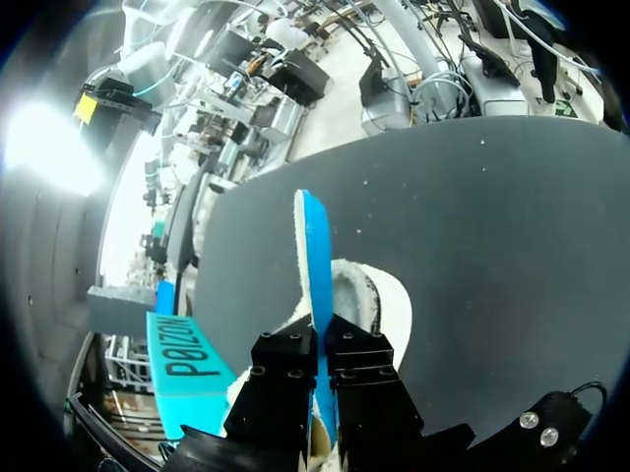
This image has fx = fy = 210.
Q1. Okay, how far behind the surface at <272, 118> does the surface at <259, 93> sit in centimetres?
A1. 163 cm

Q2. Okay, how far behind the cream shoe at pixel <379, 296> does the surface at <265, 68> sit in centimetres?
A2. 138 cm

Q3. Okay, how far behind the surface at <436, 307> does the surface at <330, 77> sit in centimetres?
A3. 166 cm

